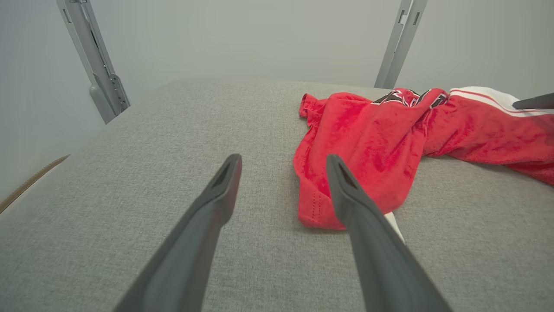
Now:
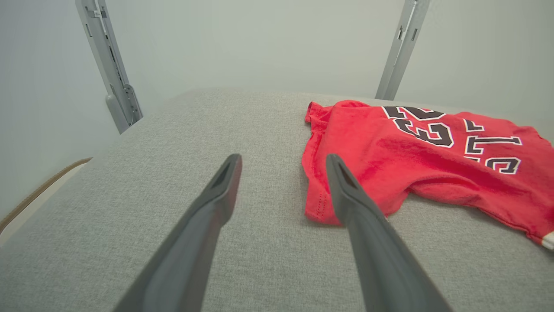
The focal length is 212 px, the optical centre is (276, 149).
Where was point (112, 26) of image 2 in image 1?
[93, 11]
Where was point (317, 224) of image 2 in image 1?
[314, 234]
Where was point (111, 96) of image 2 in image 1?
[95, 87]
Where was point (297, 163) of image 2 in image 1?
[291, 161]
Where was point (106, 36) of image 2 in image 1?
[87, 21]
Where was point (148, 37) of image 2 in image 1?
[133, 23]
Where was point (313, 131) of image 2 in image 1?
[310, 124]
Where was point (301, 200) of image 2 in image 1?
[296, 206]
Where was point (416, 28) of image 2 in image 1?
[418, 12]
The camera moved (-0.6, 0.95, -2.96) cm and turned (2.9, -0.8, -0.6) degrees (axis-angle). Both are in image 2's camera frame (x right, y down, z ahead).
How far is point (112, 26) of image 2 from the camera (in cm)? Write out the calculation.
In image 1: (93, 11)
Lens distortion: too large to triangulate
Estimated depth ≈ 72.0 cm
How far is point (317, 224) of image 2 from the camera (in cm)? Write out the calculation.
In image 1: (314, 234)
Lens distortion: small
With the camera's turn undone = (314, 234) rotated by (-2.9, 0.8, 0.6) degrees = (317, 247)
Parallax in y = 247 − 224 = 23 px
Pixels from centre = 247 − 149 = 98 px
Depth = (focal length × move down − pixels from centre × move ahead) / parallax = (212 × 0.95 − 98 × (-2.96)) / 23 = (201.4 − (-290.08)) / 23 = 491.48 / 23 = 21.4 cm
